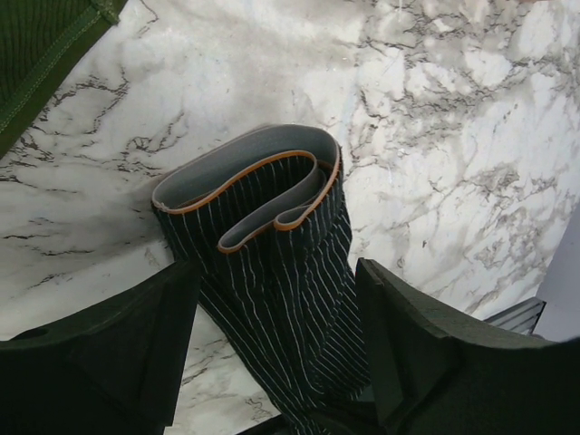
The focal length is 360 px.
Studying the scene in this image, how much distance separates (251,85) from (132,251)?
93 millimetres

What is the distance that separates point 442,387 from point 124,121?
13.7 centimetres

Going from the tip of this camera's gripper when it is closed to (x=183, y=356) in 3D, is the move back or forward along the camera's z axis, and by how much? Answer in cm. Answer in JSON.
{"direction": "back", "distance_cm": 2.4}

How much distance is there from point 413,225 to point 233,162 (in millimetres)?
185

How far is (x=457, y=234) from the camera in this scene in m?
0.352

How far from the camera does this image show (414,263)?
12.69 inches

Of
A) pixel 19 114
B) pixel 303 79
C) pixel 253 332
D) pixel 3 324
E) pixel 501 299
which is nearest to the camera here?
pixel 19 114

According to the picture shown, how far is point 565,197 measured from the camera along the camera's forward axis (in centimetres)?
53.1

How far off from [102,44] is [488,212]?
1.257 ft

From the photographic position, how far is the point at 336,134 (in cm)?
20.7

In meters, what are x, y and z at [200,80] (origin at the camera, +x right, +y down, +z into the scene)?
(-0.039, -0.060, 0.149)

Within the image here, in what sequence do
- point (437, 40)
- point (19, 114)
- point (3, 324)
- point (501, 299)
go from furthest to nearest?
point (501, 299)
point (437, 40)
point (3, 324)
point (19, 114)

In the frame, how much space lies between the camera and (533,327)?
69.4 centimetres

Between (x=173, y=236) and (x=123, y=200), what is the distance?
0.025 m

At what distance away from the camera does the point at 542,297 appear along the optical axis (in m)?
0.672

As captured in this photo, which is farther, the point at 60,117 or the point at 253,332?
the point at 253,332

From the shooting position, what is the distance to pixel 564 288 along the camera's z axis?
0.640 m

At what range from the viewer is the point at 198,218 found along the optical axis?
15.0 centimetres

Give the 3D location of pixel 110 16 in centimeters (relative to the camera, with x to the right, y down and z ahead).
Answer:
(-6.2, -6.9, 11.8)

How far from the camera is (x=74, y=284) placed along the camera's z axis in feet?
0.488

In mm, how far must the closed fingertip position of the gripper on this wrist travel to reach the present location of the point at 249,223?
22

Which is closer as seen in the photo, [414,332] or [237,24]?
[414,332]

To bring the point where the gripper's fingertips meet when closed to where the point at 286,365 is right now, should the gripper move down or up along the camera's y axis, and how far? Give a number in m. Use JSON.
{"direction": "down", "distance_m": 0.073}

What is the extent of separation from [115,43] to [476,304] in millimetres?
489

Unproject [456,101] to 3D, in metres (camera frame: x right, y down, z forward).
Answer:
(0.124, -0.092, 0.267)

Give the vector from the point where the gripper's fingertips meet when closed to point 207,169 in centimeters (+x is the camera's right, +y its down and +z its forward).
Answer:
(-3.2, -4.3, 1.3)

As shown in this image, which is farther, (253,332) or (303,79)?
(253,332)
